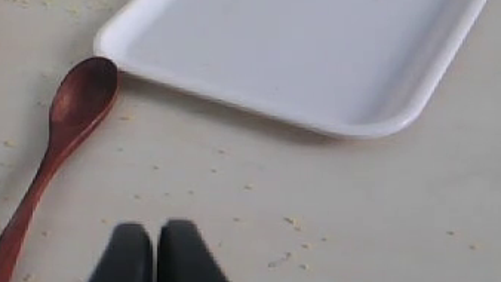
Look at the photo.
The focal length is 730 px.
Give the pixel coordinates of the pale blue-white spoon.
no pale blue-white spoon visible
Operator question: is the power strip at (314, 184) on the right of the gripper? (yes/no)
not in view
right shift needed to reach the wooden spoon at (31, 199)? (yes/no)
no
